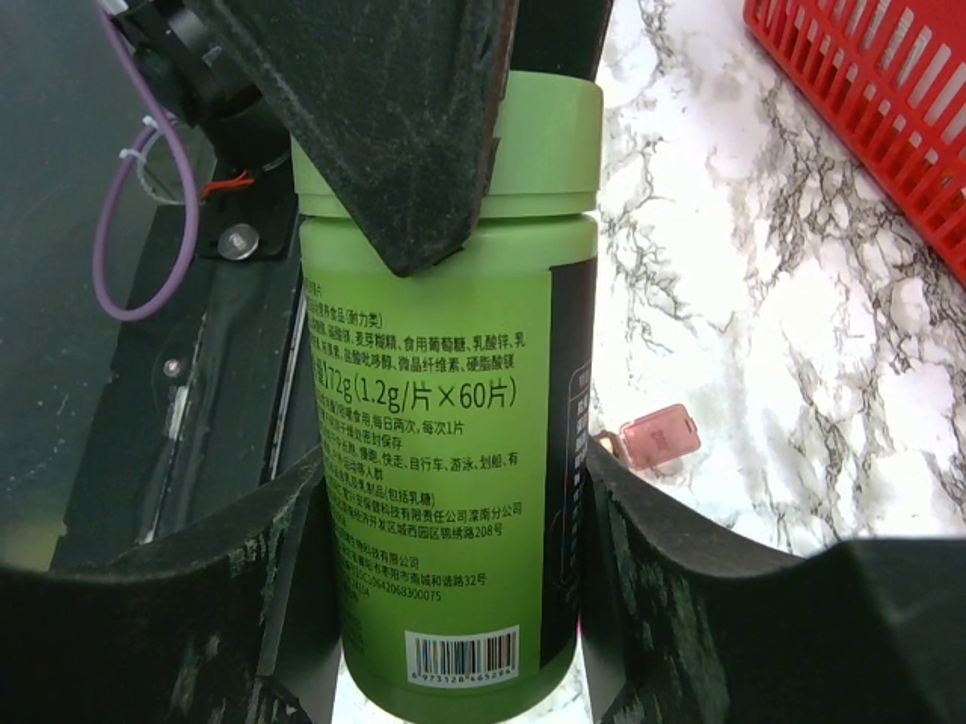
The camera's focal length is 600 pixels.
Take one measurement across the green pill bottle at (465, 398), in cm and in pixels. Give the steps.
Actual size: about 4.4 cm
Endpoints: (317, 398), (587, 398)
Size in pixels = 587 - 317 = 270 px
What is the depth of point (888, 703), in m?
0.035
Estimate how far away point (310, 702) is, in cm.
10.2
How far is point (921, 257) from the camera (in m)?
0.380
